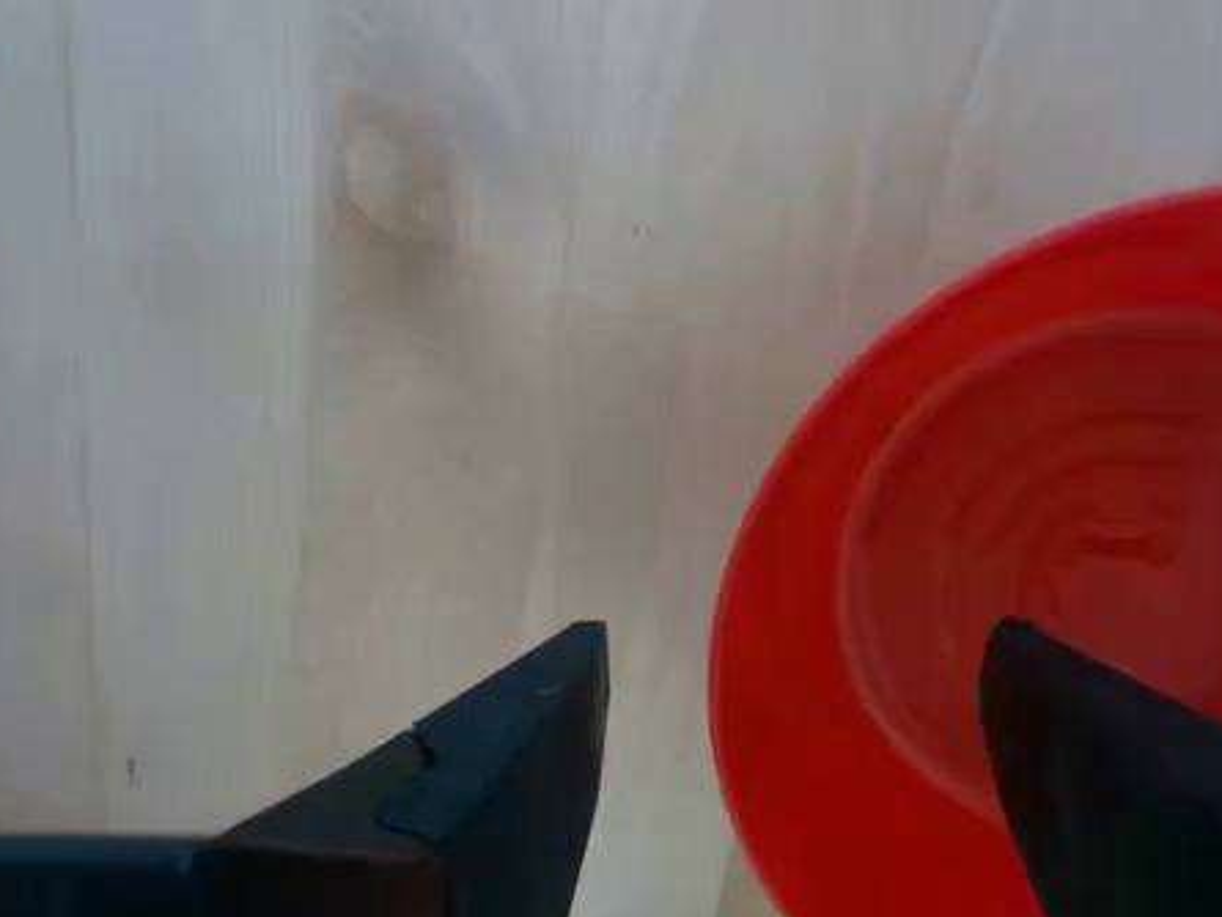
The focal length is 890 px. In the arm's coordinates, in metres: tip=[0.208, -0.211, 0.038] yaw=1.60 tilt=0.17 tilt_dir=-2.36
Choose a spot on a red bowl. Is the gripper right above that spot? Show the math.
Red bowl: at (1179, 448)
Going straight down, the gripper lands at: (775, 554)
Offset right in the picture ≈ 0.064 m
Offset up in the picture ≈ 0.020 m
Picture right, in the arm's axes = (cos(yaw), sin(yaw)) = (cos(1.60), sin(1.60)) = (-0.029, 1.000)
Picture up, in the arm's axes = (-sin(yaw), cos(yaw)) = (-1.000, -0.029)
Move = offset right × picture right + offset up × picture up = 0.064 × (-0.029, 1.000) + 0.020 × (-1.000, -0.029) = (-0.022, 0.063) m
Target = tip + move = (0.208, -0.211) + (-0.022, 0.063) = (0.186, -0.148) m
Distance to move = √((-0.022)² + 0.063²) = 0.067 m
Lined up (within 0.02 m)? 0.067 ≥ 0.02, so no
